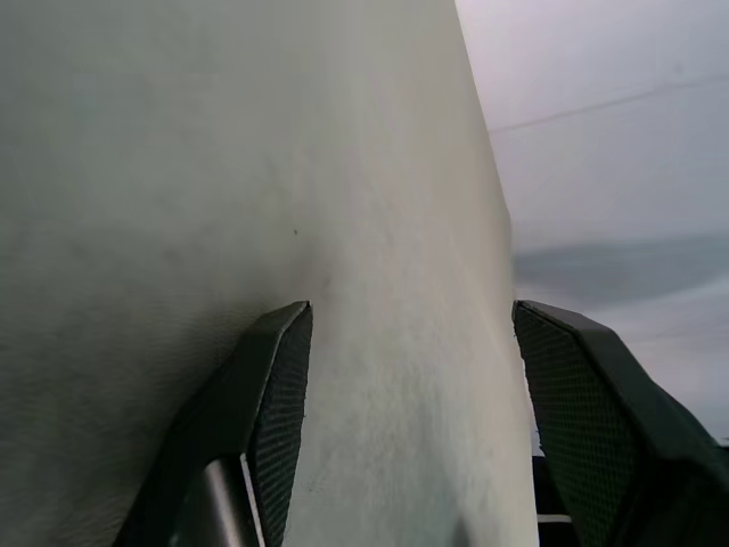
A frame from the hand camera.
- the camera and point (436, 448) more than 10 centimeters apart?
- Yes.
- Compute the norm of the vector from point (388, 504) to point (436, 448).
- Close to 6.7 centimeters.
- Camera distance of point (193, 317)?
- 8.1 centimeters, roughly.
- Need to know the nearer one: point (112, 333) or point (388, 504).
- Point (112, 333) is closest.
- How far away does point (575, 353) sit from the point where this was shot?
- It's roughly 7.4 centimeters from the lens.
